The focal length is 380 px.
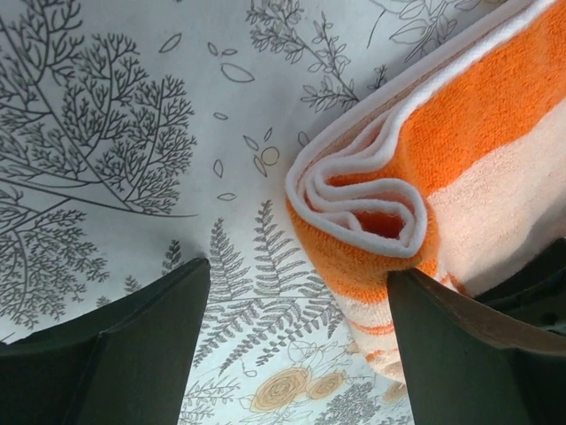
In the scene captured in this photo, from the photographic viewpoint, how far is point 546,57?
0.154m

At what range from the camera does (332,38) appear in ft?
0.408

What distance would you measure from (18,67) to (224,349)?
141 millimetres

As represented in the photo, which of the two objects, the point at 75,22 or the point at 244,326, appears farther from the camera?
the point at 244,326

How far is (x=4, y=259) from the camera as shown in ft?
0.382

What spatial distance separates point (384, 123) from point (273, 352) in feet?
0.447

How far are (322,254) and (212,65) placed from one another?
0.072 m

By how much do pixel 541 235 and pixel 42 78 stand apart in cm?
27.3

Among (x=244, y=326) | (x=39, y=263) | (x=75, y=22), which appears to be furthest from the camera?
(x=244, y=326)

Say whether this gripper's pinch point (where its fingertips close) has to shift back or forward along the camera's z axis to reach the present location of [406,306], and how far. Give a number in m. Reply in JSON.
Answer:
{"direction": "back", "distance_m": 0.030}

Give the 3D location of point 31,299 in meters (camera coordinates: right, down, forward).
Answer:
(-0.082, 0.028, 0.127)

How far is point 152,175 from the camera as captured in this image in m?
0.123

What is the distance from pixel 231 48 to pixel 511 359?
4.08 inches

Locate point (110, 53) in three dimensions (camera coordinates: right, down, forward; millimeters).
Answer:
(-44, -41, 100)

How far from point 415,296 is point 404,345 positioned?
2.1cm

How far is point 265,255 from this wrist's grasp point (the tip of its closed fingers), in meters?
0.020

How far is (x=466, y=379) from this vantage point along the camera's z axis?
7.6 cm

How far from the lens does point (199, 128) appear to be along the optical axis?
0.121 meters

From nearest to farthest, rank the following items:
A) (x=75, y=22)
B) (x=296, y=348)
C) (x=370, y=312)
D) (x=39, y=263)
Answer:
(x=75, y=22)
(x=39, y=263)
(x=370, y=312)
(x=296, y=348)

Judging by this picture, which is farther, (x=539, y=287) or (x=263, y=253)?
(x=539, y=287)

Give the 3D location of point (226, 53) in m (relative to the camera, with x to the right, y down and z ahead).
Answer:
(-0.016, -0.047, 0.113)

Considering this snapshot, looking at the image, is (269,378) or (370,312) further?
(269,378)

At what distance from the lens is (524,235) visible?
0.228m

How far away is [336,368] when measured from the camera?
0.823ft

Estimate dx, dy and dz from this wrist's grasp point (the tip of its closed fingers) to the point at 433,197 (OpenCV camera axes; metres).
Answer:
(0.062, -0.028, 0.019)

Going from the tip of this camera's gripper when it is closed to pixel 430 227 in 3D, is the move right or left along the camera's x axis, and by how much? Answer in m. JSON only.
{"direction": "right", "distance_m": 0.048}

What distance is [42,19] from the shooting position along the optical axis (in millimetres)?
91
